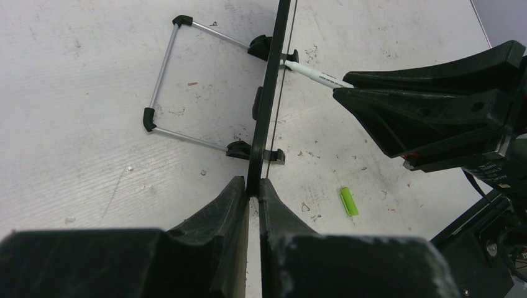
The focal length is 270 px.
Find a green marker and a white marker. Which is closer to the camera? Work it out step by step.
Green marker: at (350, 207), depth: about 37.7 cm
White marker: at (319, 77), depth: about 25.5 cm
Compare the depths: 25.5 < 37.7
Answer: white marker
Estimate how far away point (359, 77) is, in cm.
24.1
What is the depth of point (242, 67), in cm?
35.7
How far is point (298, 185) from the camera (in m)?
0.360
